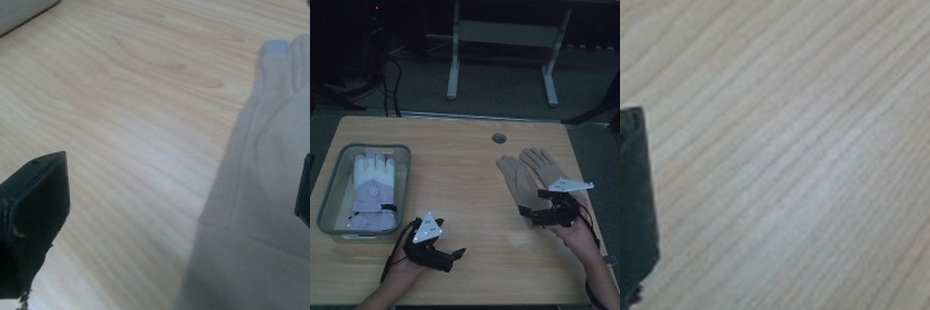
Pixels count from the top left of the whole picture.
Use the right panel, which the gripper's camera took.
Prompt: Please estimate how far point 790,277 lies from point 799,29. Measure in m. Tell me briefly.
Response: I get 0.085 metres.

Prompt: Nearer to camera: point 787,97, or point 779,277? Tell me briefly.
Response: The nearer one is point 779,277.

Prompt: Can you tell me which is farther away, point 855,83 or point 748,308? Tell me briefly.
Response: I'd go with point 855,83.

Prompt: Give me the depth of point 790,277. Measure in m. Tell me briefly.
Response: I'd say 0.142 metres.

